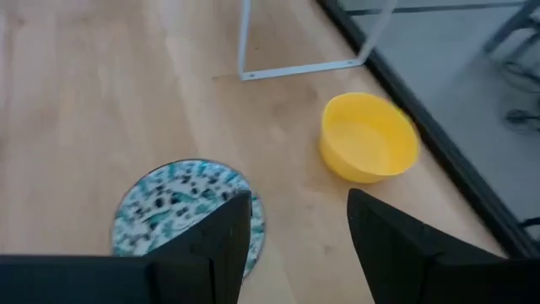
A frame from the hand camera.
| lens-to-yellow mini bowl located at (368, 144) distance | 14.3 in. |
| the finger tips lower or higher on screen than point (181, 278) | Higher. |
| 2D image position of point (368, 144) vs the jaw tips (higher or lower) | Higher. |
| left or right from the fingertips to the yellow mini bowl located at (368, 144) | Right. |
